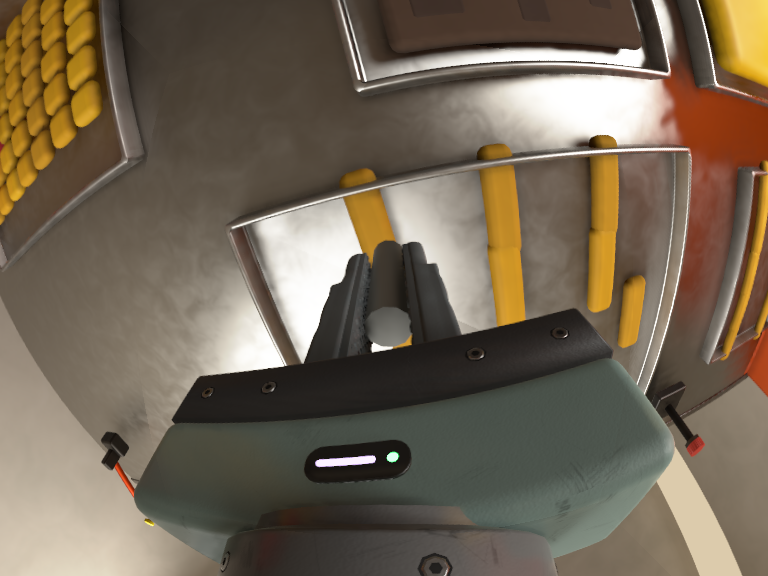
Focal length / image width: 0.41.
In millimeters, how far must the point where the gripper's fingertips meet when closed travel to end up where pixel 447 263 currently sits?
345

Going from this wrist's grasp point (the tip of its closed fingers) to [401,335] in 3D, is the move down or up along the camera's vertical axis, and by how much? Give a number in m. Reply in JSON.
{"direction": "down", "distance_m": 0.032}

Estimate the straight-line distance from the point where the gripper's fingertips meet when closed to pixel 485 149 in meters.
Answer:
0.319

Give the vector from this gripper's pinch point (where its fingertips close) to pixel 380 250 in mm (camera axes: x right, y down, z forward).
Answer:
(-5, -10, 2)

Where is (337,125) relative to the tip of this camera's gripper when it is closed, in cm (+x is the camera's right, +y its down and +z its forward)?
(-7.2, -23.0, 24.3)

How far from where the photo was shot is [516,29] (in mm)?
304

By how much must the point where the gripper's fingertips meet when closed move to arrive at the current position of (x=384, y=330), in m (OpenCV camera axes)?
(-0.003, 0.030, -0.056)

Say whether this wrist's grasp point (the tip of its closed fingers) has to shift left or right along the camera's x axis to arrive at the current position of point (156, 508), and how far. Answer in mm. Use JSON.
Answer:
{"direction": "left", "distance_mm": 50}

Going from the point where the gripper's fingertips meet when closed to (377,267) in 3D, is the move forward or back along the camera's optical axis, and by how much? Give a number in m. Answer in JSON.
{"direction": "back", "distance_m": 0.020}

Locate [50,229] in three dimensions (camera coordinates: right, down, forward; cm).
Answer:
(-86.8, -15.2, 48.6)

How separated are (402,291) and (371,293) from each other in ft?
0.046

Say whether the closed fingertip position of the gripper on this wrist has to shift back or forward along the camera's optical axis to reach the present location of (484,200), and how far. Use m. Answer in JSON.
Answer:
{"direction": "forward", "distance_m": 0.260}

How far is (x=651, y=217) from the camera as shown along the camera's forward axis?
0.458 metres

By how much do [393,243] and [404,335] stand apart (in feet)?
0.262

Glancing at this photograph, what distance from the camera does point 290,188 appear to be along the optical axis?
47.2 centimetres

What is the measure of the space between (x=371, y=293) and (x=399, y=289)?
0.013 m

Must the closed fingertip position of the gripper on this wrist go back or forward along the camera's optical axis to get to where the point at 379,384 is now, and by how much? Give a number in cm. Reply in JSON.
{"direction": "back", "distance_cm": 11.9}

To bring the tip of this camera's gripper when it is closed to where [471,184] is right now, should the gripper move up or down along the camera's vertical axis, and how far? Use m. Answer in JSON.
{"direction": "up", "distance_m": 0.146}

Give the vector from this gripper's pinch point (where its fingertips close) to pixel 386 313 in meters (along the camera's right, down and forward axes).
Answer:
(-0.002, 0.023, -0.060)

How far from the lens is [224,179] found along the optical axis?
46.2 cm
